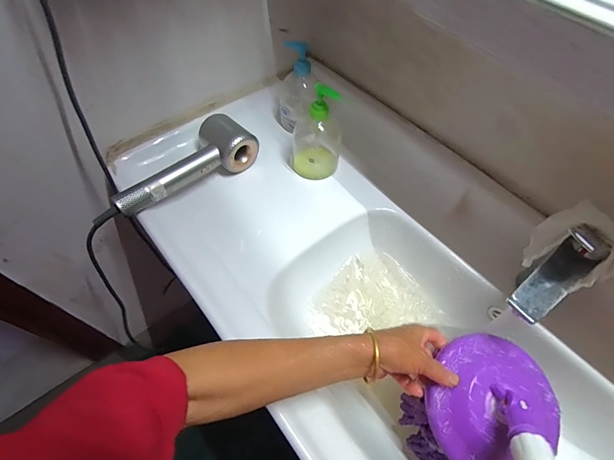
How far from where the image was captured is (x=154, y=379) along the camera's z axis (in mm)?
278

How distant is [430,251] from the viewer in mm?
570

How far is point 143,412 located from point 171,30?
542 mm

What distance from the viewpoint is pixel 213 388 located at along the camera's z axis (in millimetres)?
305

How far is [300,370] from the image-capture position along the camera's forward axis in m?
0.34

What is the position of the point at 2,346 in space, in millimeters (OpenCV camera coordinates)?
(-1018, 389, 1126)

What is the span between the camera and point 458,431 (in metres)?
0.38

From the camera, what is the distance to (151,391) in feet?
0.88

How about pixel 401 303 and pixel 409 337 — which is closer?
pixel 409 337

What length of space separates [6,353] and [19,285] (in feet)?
2.11

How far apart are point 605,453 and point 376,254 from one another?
41.1 centimetres

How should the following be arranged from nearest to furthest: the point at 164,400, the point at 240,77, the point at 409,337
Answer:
the point at 164,400
the point at 409,337
the point at 240,77

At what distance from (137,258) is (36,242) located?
0.822ft

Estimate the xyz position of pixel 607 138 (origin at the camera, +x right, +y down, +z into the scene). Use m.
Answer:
(0.366, -0.111, 0.410)

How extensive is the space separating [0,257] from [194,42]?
0.53 metres

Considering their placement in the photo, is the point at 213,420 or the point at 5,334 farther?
the point at 5,334

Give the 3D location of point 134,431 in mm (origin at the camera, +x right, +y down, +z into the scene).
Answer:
(-119, 140, 233)

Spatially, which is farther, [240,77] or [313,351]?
[240,77]

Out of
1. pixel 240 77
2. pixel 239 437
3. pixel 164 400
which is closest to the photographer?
pixel 164 400

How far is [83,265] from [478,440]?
2.709 ft

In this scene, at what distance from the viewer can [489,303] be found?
0.52m

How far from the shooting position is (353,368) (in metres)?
0.36

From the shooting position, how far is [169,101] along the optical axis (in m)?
0.61
